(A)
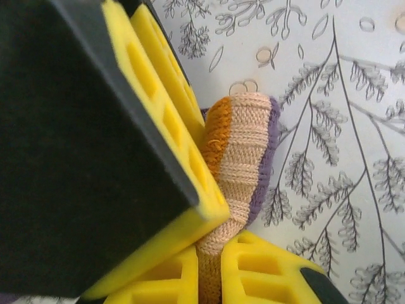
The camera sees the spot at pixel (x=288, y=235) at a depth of 9.6 centimetres.
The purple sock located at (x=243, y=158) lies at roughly 7.9 centimetres from the camera.
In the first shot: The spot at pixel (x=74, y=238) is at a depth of 4.3 centimetres.
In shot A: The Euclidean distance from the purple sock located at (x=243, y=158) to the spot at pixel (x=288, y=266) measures 3.3 centimetres.
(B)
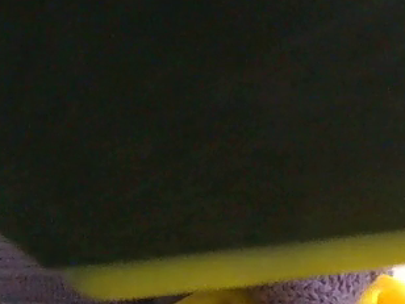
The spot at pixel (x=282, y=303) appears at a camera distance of 7.6 centimetres.
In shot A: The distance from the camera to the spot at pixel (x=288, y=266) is 6.4 centimetres.
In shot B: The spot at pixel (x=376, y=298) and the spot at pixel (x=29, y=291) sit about 8.6 centimetres from each other.
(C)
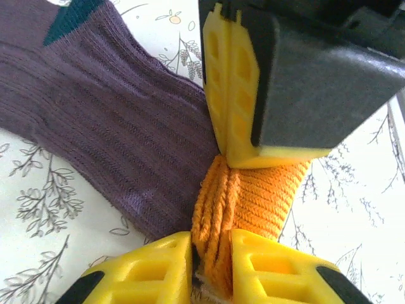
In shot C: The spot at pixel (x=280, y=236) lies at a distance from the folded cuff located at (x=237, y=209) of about 3.4 centimetres.
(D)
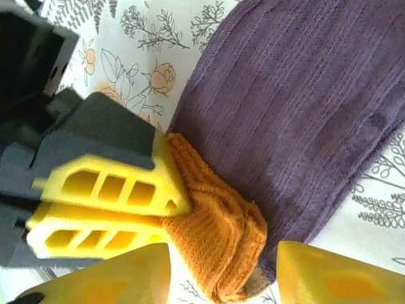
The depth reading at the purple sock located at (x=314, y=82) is 11.8 centimetres.
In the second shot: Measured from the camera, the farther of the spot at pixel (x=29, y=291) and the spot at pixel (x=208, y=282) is the spot at pixel (x=29, y=291).
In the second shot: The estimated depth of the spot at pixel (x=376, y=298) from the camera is 8.0 centimetres.
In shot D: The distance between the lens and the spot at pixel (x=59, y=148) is 10.1 centimetres.
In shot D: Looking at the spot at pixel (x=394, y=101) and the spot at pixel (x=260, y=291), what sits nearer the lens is the spot at pixel (x=394, y=101).
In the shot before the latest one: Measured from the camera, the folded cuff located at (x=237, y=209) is 9.8 centimetres away.
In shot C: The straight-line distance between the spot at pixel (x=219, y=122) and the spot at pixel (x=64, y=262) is 8.3 centimetres.
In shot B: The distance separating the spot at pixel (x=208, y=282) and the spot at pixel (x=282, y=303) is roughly 4.5 centimetres.
